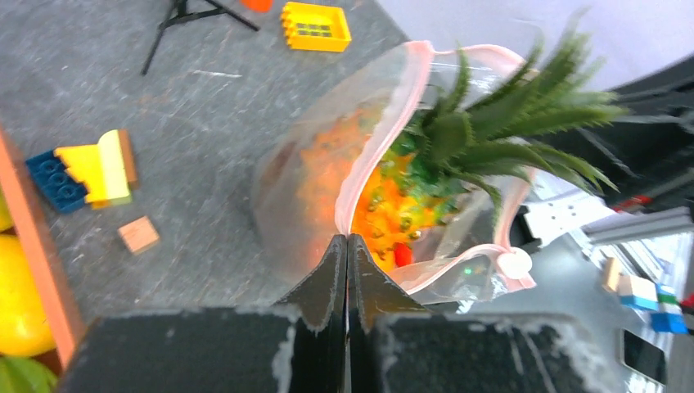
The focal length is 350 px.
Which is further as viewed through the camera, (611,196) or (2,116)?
(2,116)

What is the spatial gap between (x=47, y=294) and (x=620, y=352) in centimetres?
89.5

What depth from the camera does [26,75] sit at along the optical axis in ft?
1.318

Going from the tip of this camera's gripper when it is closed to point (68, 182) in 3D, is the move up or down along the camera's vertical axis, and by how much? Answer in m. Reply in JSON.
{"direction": "up", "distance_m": 0.034}

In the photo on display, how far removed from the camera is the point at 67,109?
16.12 inches

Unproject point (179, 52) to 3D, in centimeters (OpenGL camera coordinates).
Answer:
(-24.0, 20.1, -48.8)

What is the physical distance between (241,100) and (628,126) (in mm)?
452

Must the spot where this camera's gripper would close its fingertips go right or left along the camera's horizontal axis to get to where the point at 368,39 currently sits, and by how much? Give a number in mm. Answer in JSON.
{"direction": "right", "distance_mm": 31}

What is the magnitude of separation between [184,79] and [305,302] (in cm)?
49.2

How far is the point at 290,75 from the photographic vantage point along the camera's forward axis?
0.556 m

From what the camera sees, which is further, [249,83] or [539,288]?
[539,288]

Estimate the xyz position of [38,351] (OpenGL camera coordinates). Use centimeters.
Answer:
(-26.7, -13.1, -29.8)

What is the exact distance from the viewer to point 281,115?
527 mm

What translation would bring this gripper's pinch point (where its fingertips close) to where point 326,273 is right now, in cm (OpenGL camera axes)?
(-0.5, -0.2, 5.2)

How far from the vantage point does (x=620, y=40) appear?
1.707ft

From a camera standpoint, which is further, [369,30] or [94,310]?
[369,30]

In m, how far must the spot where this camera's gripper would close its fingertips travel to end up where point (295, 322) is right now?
0.113

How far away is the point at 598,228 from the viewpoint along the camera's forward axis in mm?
737

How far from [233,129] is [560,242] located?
2.149 ft

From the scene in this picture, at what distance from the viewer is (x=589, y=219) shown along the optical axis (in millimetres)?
475

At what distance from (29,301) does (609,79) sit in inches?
30.71

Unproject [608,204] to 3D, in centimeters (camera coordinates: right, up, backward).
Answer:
(16.9, -0.4, -23.1)

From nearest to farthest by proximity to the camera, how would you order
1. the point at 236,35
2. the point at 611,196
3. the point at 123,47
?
1. the point at 611,196
2. the point at 123,47
3. the point at 236,35

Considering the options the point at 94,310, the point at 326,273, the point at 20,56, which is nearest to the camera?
the point at 326,273

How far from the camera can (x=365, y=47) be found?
0.643 m

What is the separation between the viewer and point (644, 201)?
221 millimetres

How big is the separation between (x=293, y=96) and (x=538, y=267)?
544 mm
